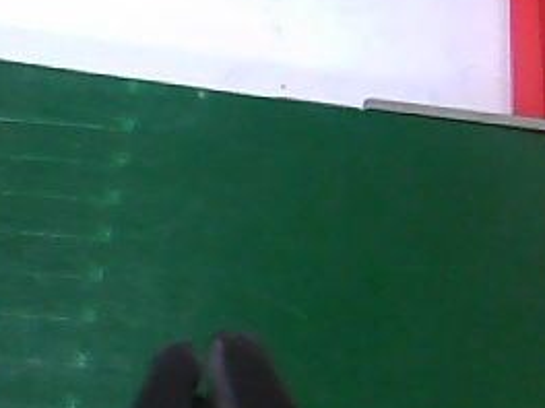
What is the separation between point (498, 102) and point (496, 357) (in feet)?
0.563

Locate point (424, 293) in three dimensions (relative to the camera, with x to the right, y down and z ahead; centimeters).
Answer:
(4.9, 2.9, 33.8)

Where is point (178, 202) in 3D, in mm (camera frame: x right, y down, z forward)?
(-32, 0, 345)

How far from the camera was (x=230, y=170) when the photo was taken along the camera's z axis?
35.3 centimetres

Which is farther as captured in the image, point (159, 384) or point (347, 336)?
point (347, 336)

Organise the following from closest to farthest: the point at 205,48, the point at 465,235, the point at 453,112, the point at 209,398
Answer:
the point at 209,398 < the point at 465,235 < the point at 453,112 < the point at 205,48

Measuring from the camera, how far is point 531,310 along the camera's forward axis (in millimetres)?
339

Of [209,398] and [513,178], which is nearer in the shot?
[209,398]

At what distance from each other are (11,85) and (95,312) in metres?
0.094

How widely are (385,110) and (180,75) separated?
0.402 ft

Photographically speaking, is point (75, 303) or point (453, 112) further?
point (453, 112)

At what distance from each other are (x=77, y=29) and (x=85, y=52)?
0.014 m

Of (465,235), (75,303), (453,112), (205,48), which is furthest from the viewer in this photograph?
(205,48)

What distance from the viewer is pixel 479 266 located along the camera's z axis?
0.345 metres

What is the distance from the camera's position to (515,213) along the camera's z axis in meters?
0.357

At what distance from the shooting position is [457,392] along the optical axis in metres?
0.323

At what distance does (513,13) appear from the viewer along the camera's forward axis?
1.499 feet

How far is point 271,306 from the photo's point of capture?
13.00 inches

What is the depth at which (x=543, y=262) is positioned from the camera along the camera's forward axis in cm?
34.8

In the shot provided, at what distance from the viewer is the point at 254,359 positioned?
4.29 inches

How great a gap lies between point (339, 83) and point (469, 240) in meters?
0.139

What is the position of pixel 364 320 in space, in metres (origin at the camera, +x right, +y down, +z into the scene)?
(0.029, 0.037, 0.331)

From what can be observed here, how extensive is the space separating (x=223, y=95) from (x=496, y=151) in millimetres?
99
